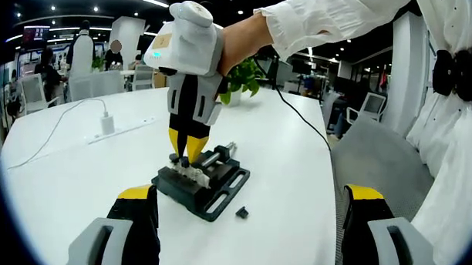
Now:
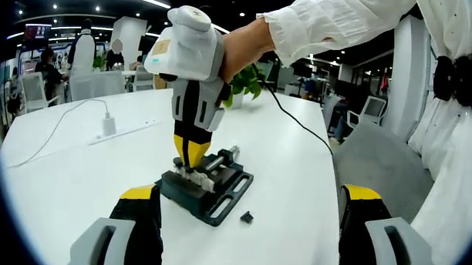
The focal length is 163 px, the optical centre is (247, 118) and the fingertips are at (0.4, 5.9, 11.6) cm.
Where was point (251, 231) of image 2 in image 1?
[248, 228]
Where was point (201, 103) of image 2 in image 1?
[200, 97]
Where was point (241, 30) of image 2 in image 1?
[239, 24]
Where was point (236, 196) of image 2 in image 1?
[232, 191]
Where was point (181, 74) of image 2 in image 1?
[181, 68]
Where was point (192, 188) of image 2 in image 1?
[188, 183]
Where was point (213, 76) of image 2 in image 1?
[212, 71]
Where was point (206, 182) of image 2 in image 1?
[201, 178]
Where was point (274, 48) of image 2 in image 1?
[271, 41]
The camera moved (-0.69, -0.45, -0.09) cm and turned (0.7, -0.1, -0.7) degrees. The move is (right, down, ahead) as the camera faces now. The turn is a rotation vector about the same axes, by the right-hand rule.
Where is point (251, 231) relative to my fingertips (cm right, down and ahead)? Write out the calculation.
Match in image 1: (248, 228)
Lens distortion: too large to triangulate
Estimated depth: about 19.3 cm
Right of the camera: about 0.6 cm
Down from the camera: about 16.3 cm
From the fingertips = (right, down, depth) - fingertips = (0.6, 16.3, 19.3) - (0.4, 5.9, 11.6) = (0.2, 10.4, 7.7) cm
Would the fingertips close on that exact spot? no
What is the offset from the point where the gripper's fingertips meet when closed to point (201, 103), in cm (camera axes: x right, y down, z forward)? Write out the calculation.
Match in image 1: (200, 97)
Lens distortion: small
Corrected for the turn = (200, 97) rotated by (-0.7, 0.1, 0.7) degrees = (201, 98)
Shift in y = 98 - 103 = -5 px, too small to triangulate
Estimated depth: about 19.2 cm
Right of the camera = (x - centre x) * depth / focal length = (201 - 247) * 19.2 / 163 = -5.4 cm
Down from the camera = (y - centre y) * depth / focal length = (103 - 118) * 19.2 / 163 = -1.8 cm
From the fingertips = (right, down, depth) - fingertips = (-5.4, -1.8, 19.2) - (0.4, 5.9, 11.6) = (-5.8, -7.7, 7.6) cm
Would the fingertips close on that exact spot? no
